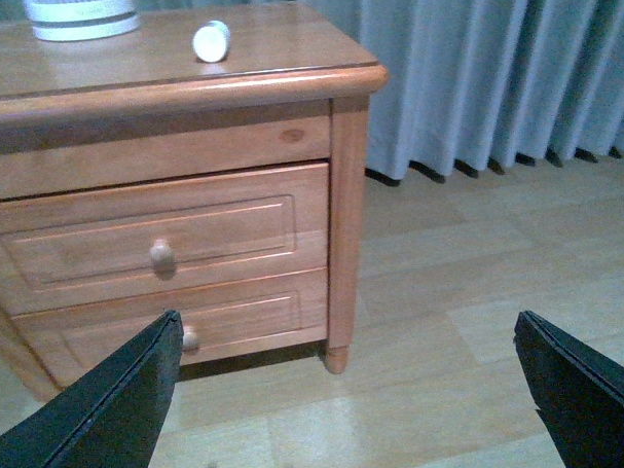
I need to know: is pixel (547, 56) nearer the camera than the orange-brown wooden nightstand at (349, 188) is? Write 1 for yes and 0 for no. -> 0
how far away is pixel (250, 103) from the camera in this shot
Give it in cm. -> 36.2 centimetres, roughly.
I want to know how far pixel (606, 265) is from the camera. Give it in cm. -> About 87.3 centimetres from the camera.
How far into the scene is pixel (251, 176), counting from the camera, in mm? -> That's 417 millimetres.
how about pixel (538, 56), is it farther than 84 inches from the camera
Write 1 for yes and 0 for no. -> 0
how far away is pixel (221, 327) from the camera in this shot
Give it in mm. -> It's about 542 millimetres away.
